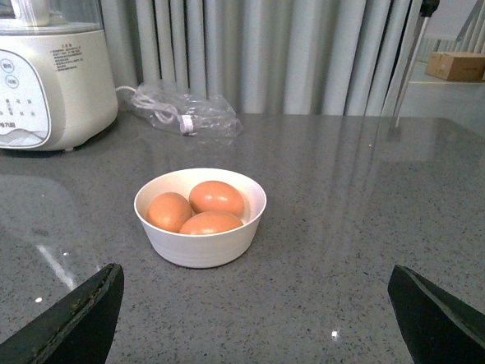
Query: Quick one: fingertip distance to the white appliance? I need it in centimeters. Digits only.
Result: 43.9
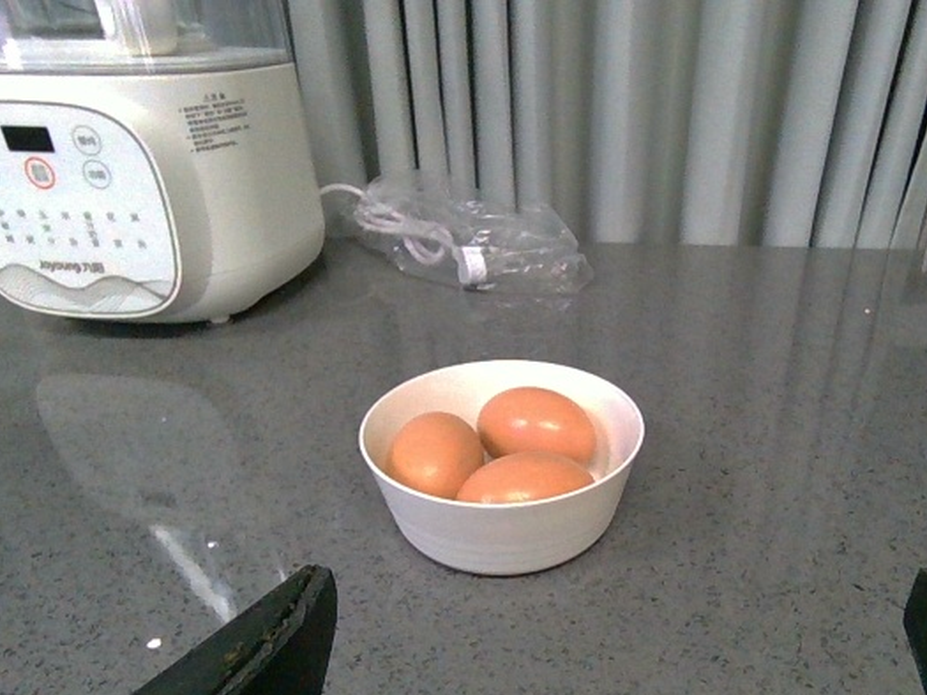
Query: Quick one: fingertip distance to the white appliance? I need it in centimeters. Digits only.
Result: 43.9
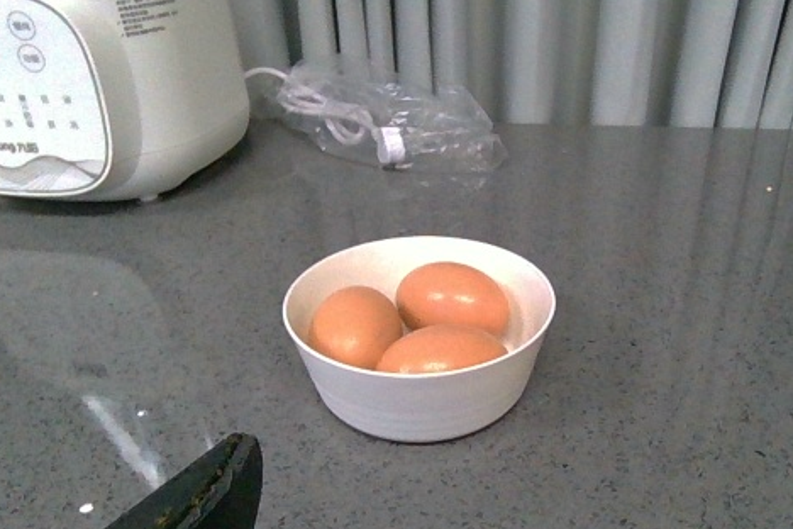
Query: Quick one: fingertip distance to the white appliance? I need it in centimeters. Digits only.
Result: 44.0
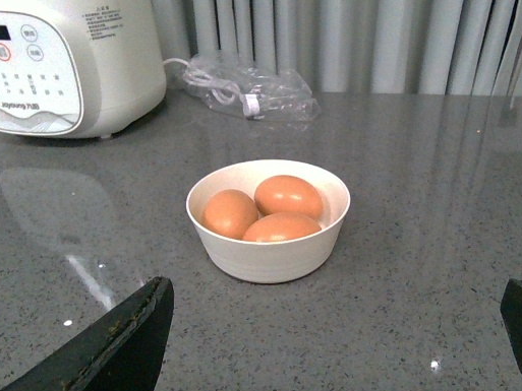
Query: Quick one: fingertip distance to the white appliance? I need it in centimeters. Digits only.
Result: 43.9
